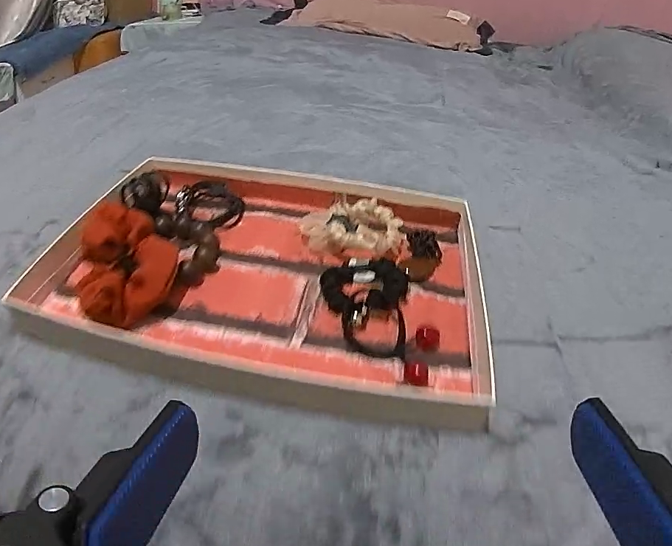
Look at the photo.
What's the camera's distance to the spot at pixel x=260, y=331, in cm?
Estimated at 31.1 centimetres.

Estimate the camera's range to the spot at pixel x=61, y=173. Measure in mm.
Close to 483 millimetres.

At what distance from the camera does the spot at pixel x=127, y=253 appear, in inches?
The spot at pixel x=127, y=253 sits about 12.3 inches away.

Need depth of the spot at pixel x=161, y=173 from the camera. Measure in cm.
Roughly 45.0 centimetres.

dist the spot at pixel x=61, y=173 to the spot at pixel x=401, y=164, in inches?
Around 16.9 inches.

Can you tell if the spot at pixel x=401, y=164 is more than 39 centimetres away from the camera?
yep

